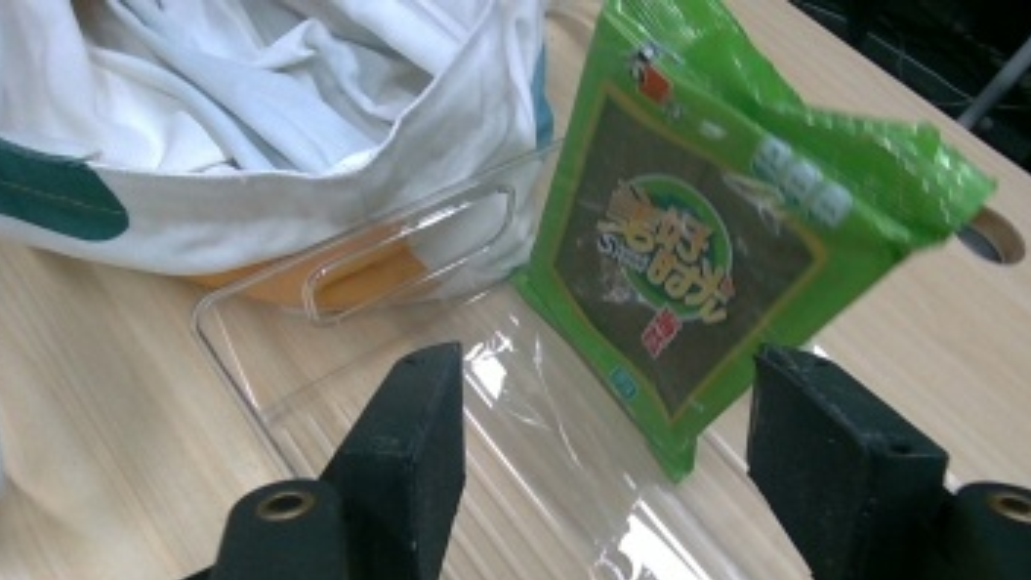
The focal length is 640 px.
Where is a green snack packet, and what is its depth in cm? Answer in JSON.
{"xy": [742, 203], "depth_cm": 18.0}
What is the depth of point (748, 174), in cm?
17.2
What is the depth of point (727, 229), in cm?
18.9
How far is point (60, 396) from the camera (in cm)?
23.5
